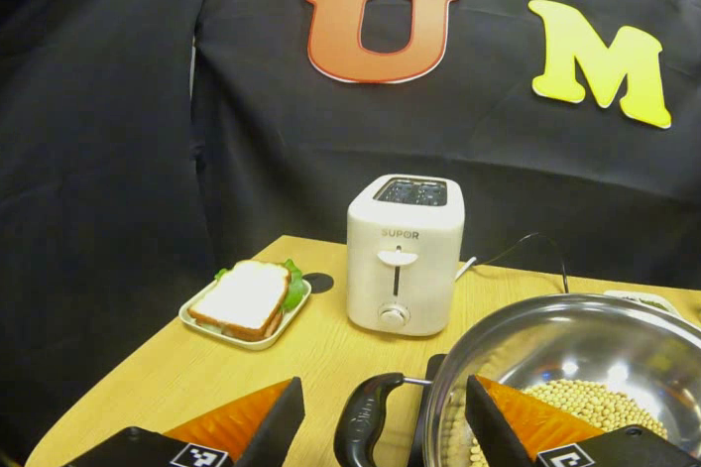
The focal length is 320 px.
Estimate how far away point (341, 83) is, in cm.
51.2
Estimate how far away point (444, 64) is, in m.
0.485
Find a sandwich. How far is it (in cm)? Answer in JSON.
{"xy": [243, 306], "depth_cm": 31.5}
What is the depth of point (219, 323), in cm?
29.2
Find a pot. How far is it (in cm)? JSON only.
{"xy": [569, 336], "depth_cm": 22.8}
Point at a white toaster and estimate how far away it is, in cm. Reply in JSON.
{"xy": [407, 214], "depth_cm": 29.6}
